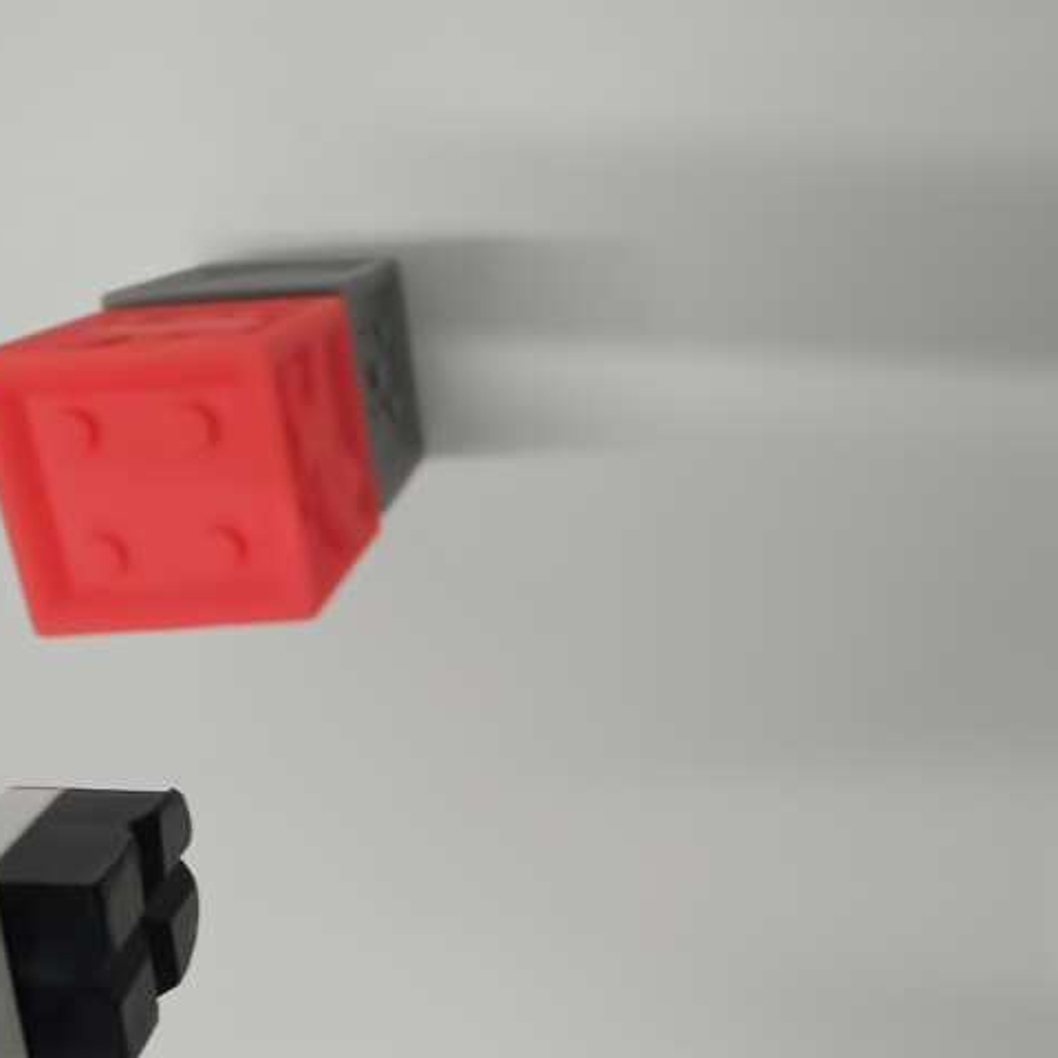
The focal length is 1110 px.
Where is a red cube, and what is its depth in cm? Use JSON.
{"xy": [181, 450], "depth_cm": 20.4}
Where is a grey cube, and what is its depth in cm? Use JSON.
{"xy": [366, 281], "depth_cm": 26.9}
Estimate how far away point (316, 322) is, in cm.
22.7
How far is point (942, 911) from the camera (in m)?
0.35
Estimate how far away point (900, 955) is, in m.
0.36
